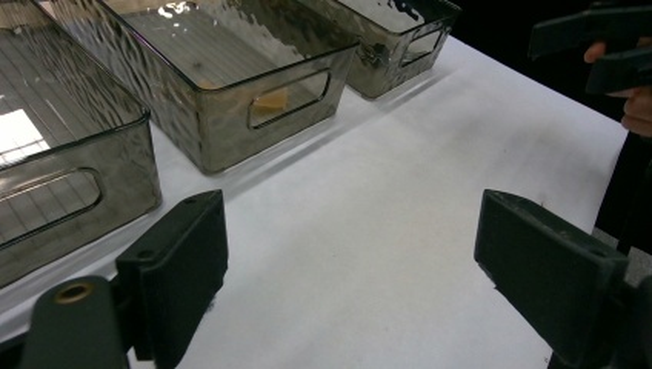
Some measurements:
Input: Seen from the camera, which is farther off, the spot at (602, 123) or the spot at (160, 56)?
Output: the spot at (602, 123)
Input: Is it the spot at (225, 156) or the spot at (466, 46) that's closer to the camera?
Output: the spot at (225, 156)
Input: What distance is the spot at (269, 134) from the camera at?
Output: about 0.263 m
Input: camera to the spot at (435, 237) distance pls
Output: about 0.257 m
Input: Depth estimate for the spot at (477, 271), please.
Output: about 0.244 m
Input: Distance from the spot at (160, 56) to the spot at (435, 237)?
Output: about 0.229 m
Input: Measure the straight-line distance from the spot at (477, 271) to the spot at (269, 134).
Output: about 0.188 m
Input: how far the spot at (602, 123) from the spot at (466, 46)
Output: about 0.217 m
